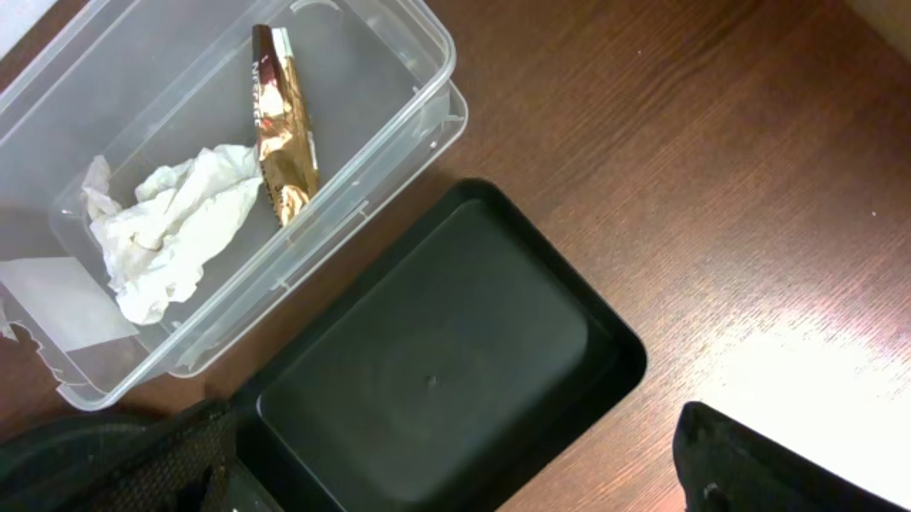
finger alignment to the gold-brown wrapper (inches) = 4.8 left, then 0.5 up
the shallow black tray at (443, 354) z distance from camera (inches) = 14.2
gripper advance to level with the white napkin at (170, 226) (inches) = 9.5
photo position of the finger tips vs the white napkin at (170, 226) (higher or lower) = lower
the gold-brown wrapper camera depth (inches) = 13.0
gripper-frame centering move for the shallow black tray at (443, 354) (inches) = 0.3 left, then 5.9 down
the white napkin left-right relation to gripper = left
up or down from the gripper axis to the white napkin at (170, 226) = down
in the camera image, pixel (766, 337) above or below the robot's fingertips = above
